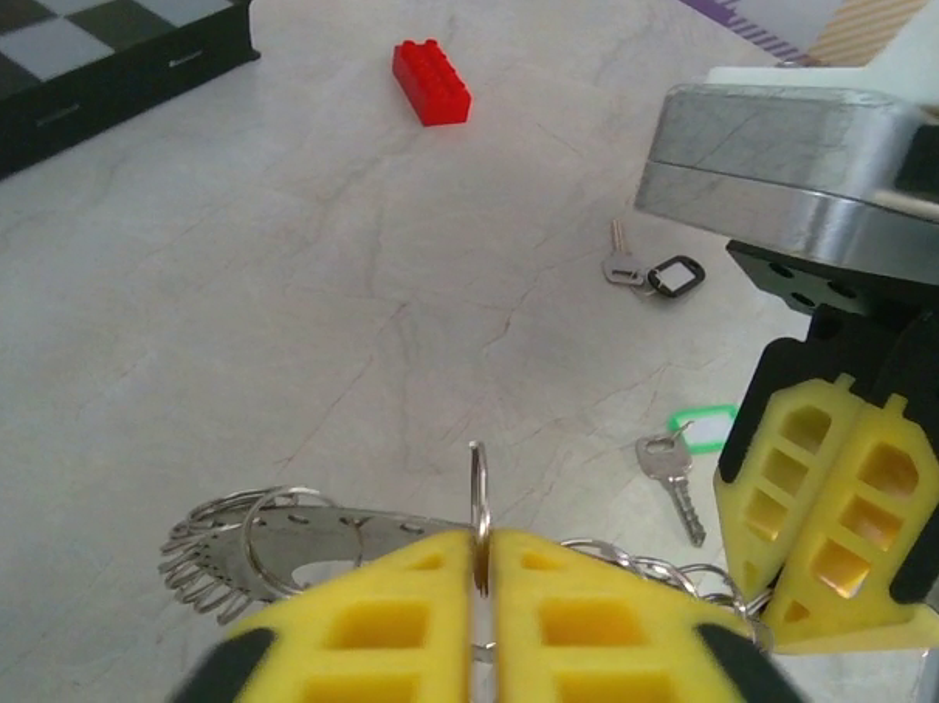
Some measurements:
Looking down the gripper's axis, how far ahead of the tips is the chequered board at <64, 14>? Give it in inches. about 11.7 in
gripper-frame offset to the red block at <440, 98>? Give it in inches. left 0.9 in, up 1.5 in, forward 13.6 in
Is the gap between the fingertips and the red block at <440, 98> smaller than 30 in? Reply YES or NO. YES
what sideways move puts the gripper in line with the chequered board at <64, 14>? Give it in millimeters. left 221 mm
